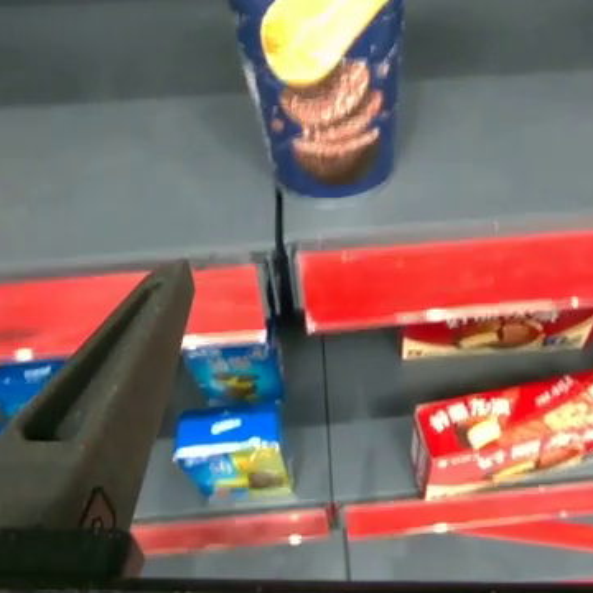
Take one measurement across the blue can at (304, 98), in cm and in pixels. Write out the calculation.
Actual size ~ 6.3 cm
Opposite edges: (254, 98), (396, 98)
Apparent size = 396 - 254 = 142 px
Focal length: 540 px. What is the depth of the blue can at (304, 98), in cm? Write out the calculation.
Distance from the camera = focal length * actual size / apparent size = 540 * 6.3 / 142 = 24.0 cm
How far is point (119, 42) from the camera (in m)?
0.376
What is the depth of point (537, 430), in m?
0.500
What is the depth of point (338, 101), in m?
0.231
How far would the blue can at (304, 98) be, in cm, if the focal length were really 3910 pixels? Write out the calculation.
Distance from the camera = focal length * actual size / apparent size = 3910 * 6.3 / 142 = 173.5 cm
